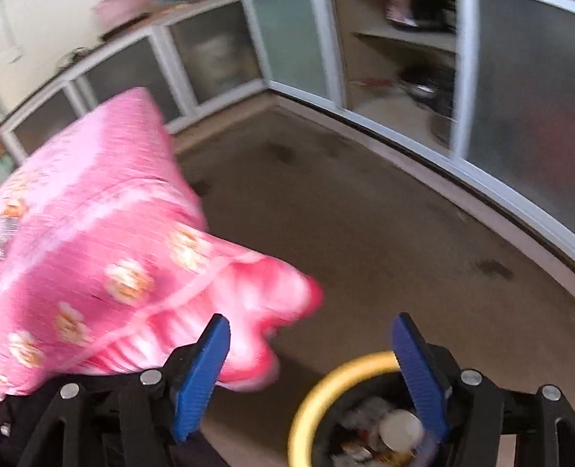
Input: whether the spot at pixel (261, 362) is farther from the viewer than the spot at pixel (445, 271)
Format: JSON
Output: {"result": false}
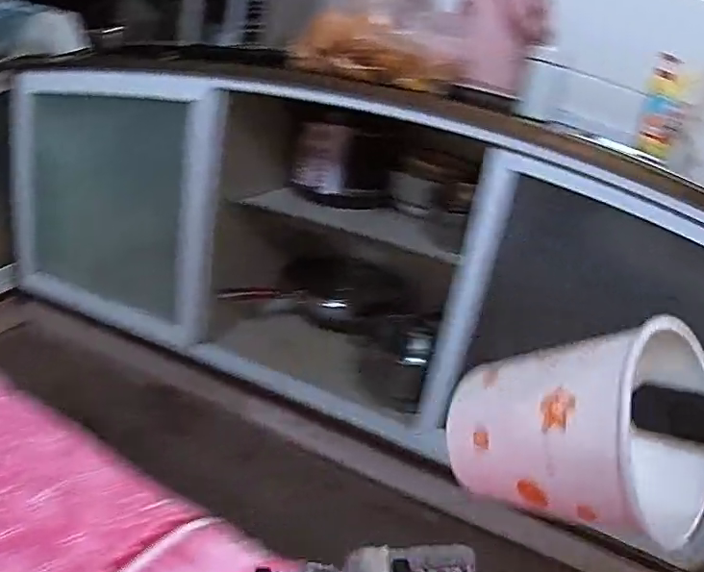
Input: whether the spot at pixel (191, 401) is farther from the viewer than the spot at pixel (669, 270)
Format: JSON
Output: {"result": true}
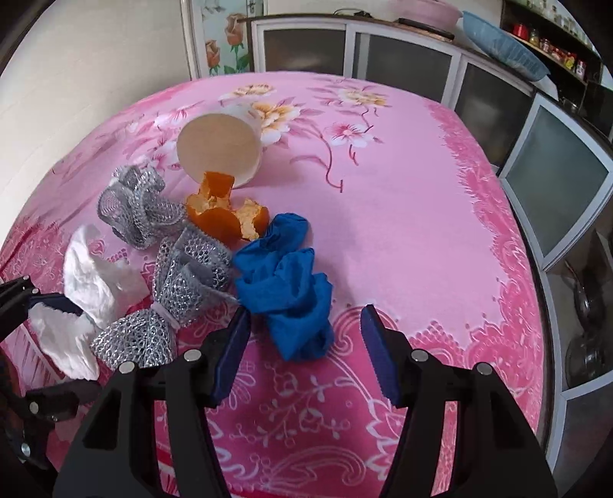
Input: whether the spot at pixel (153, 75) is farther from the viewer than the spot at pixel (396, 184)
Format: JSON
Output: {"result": true}
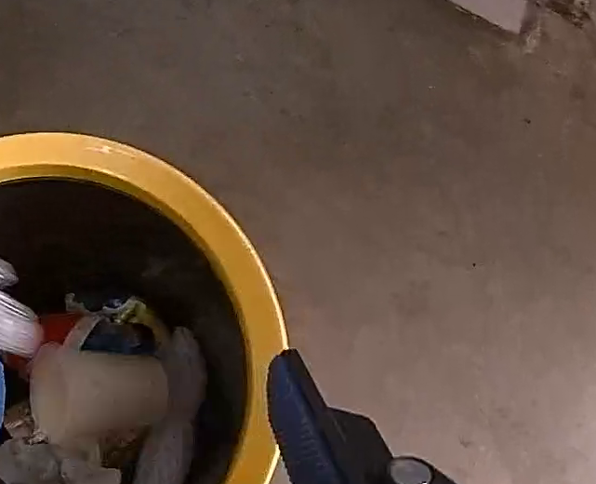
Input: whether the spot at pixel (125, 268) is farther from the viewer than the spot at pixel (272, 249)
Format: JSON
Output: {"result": false}
